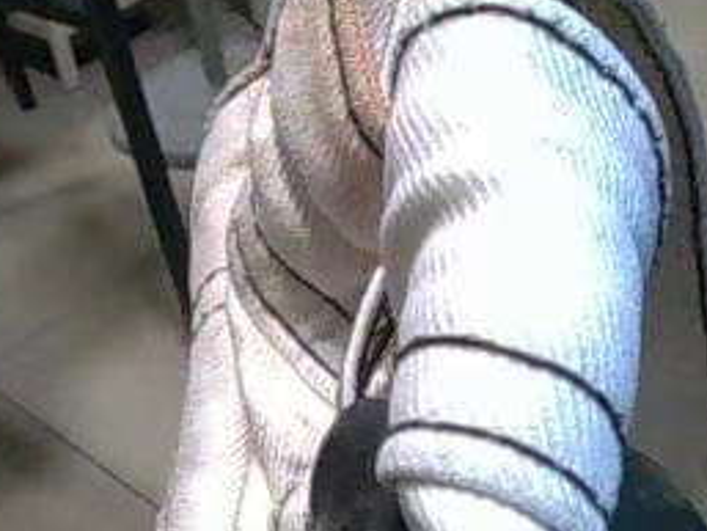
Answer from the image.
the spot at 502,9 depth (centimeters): 8.1
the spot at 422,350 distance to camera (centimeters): 7.1
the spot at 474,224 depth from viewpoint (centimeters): 7.3
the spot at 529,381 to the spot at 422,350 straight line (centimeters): 0.8
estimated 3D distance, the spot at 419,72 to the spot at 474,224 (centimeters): 1.4
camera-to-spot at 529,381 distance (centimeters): 6.7
